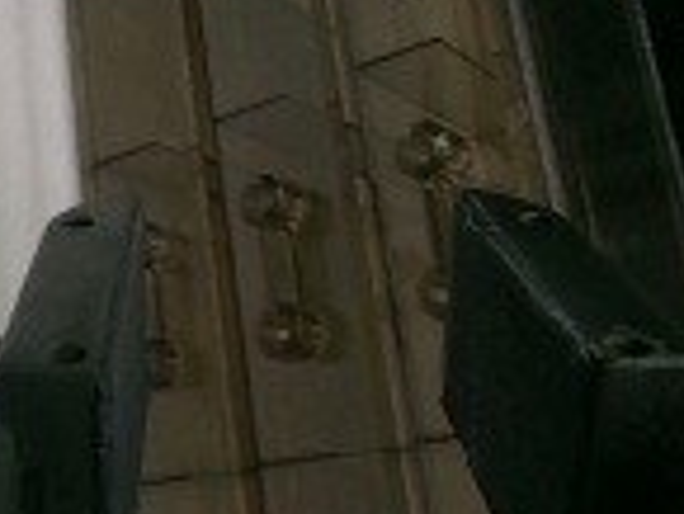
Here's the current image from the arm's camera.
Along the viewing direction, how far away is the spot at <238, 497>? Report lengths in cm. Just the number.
20.1
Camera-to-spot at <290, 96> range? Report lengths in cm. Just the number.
20.4
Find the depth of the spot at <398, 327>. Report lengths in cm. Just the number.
18.8
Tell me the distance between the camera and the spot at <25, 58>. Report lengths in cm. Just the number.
22.3
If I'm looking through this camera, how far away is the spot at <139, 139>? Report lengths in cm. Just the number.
22.2
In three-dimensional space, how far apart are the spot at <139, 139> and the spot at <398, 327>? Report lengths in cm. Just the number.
7.5
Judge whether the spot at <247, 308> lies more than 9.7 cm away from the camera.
yes
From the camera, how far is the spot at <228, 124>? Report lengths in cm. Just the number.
21.0
